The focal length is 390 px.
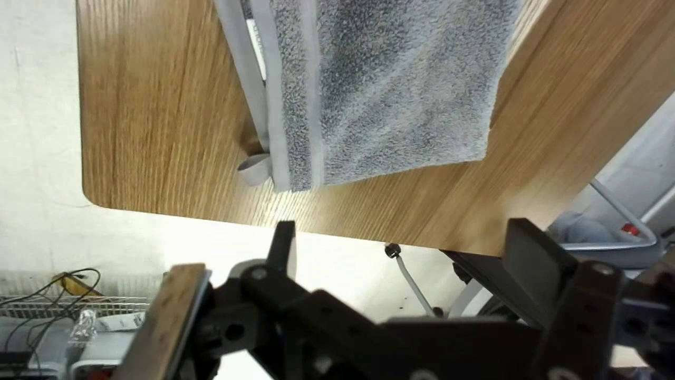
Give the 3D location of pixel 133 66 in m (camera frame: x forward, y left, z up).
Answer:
(0.244, 0.128, 0.078)

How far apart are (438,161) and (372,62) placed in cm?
10.5

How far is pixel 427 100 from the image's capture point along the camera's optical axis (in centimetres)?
28.1

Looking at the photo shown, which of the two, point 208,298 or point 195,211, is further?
point 195,211

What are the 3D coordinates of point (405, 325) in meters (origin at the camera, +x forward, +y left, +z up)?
(0.095, -0.017, -0.033)

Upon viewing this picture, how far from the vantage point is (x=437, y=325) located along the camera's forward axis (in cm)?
9.5

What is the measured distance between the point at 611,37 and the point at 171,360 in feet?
1.132

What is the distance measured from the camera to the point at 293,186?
294 mm

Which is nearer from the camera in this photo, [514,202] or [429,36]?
[429,36]

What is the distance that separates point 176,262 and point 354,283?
74.6 cm

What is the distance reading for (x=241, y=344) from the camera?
0.115 meters

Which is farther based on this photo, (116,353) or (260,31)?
(116,353)

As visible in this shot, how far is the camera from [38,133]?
100.7cm

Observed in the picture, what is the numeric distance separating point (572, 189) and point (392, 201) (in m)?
0.188

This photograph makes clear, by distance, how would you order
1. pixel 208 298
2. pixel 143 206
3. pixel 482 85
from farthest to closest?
pixel 143 206 → pixel 482 85 → pixel 208 298

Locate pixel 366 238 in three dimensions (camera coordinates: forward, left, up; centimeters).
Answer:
(39.0, -3.0, -4.9)

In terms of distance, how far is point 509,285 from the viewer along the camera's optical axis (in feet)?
1.514

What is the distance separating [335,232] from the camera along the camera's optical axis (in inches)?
14.84

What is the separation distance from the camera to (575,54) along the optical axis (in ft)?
0.947

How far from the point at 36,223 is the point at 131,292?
423 millimetres

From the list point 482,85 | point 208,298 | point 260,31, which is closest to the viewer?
point 208,298

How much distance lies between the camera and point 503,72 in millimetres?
289

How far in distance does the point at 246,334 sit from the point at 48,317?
1668 millimetres
